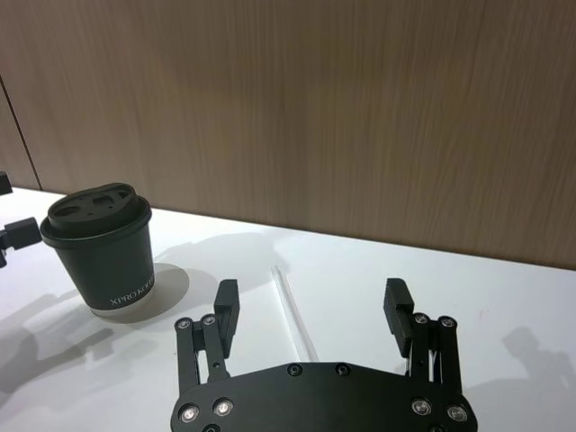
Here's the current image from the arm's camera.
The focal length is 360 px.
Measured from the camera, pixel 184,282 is 378 millimetres away.
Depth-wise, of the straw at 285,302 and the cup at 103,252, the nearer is the cup.
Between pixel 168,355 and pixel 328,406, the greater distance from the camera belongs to pixel 168,355.
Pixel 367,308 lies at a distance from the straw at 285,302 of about 79 millimetres.
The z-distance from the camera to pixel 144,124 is 475 millimetres.
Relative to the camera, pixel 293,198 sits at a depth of 455 millimetres.
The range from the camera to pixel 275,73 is 388 millimetres.
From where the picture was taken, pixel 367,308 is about 340 millimetres away.
